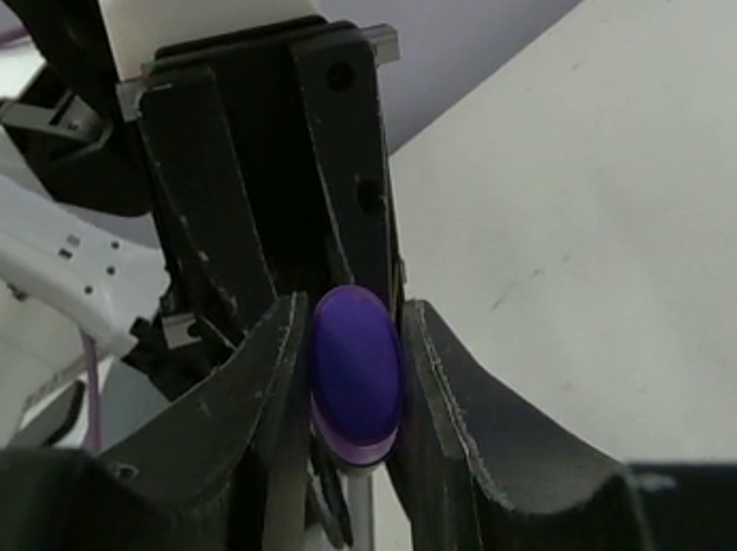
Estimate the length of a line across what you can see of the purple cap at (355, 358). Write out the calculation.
Physical span: about 2.8 cm
Endpoints: (355, 286), (355, 464)
Span in the image = 464 - 286 = 178 px
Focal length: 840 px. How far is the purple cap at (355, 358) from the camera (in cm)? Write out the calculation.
Depth = focal length * physical span / span in the image = 840 * 2.8 / 178 = 13.2 cm
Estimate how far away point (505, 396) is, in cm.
9.4
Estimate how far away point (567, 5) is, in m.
0.759
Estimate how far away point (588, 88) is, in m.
0.625
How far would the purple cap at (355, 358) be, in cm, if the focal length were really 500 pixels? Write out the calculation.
Depth = focal length * physical span / span in the image = 500 * 2.8 / 178 = 7.9 cm
